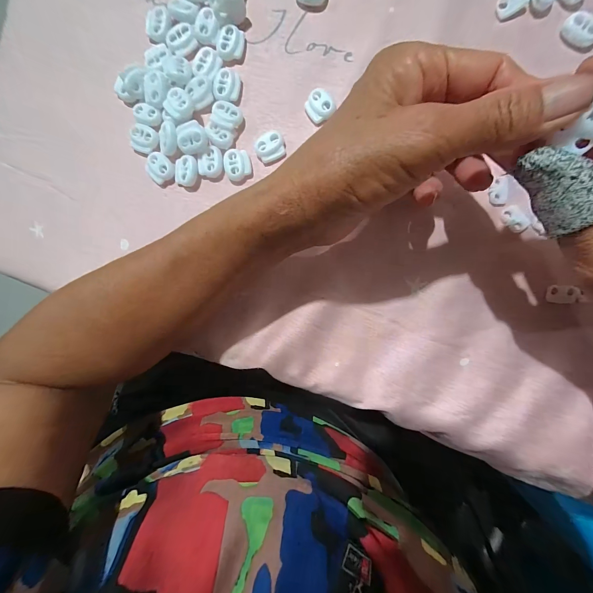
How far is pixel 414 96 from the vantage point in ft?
0.388

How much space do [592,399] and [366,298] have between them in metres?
0.167

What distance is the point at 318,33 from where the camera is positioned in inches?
7.58

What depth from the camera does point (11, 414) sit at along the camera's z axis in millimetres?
152

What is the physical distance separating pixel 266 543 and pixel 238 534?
0.052 feet

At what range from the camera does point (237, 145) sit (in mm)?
202

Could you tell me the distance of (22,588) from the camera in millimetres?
110

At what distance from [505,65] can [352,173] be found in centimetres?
8.4

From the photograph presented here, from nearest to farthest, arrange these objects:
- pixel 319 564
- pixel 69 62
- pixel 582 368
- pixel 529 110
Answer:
pixel 529 110
pixel 319 564
pixel 582 368
pixel 69 62

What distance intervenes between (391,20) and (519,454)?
318 mm

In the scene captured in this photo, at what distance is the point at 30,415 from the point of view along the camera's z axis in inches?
6.12

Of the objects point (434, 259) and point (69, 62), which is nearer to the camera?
point (434, 259)

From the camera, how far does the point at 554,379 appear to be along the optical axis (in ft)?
0.617

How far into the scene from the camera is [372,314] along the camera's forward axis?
20.0 cm

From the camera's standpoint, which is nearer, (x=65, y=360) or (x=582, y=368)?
(x=65, y=360)

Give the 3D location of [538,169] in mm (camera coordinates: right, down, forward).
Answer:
(99, -52, 111)

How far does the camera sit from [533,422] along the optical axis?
7.57 inches

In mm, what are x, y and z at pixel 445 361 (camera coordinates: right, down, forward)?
(107, 47, 195)

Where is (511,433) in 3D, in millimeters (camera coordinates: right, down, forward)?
(152, 97, 194)

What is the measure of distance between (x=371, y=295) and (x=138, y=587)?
0.198 m

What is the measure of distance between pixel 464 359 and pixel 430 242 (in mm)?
87

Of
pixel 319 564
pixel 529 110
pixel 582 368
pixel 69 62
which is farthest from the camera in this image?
pixel 69 62

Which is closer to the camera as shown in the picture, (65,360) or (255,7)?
(65,360)
